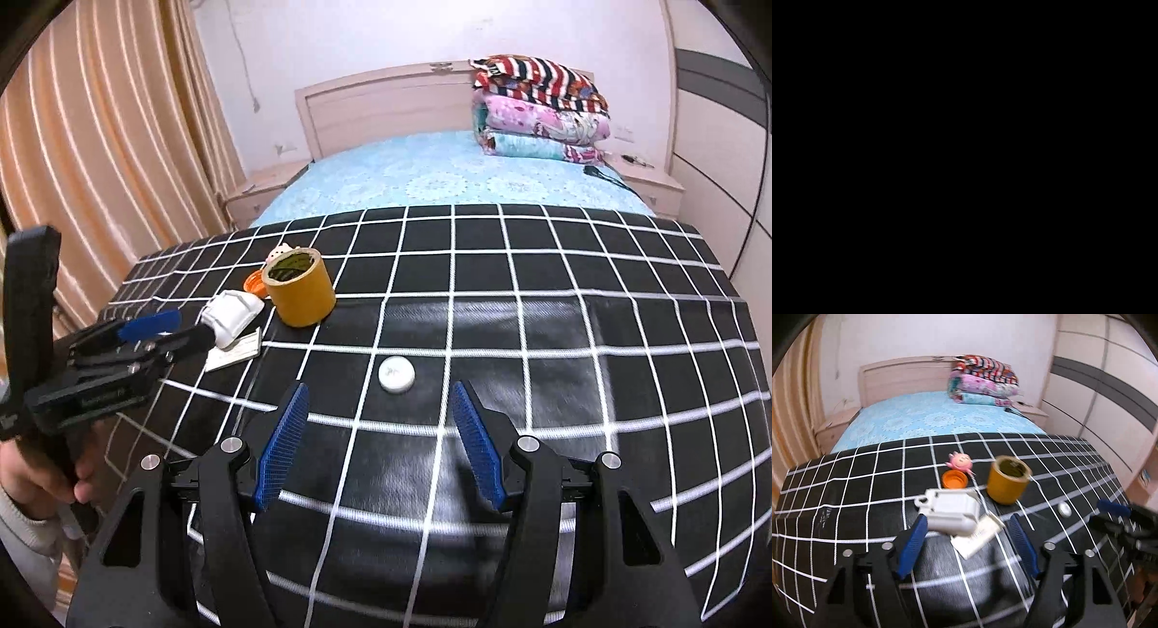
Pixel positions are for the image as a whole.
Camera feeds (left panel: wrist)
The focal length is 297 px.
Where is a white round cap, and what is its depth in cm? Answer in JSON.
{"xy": [396, 373], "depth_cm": 15.1}
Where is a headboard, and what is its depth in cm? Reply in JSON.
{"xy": [376, 101], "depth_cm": 127.2}
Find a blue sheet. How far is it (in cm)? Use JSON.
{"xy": [449, 179], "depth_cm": 89.6}
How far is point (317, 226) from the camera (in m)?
0.280
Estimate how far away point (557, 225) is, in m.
0.212
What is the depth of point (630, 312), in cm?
14.5
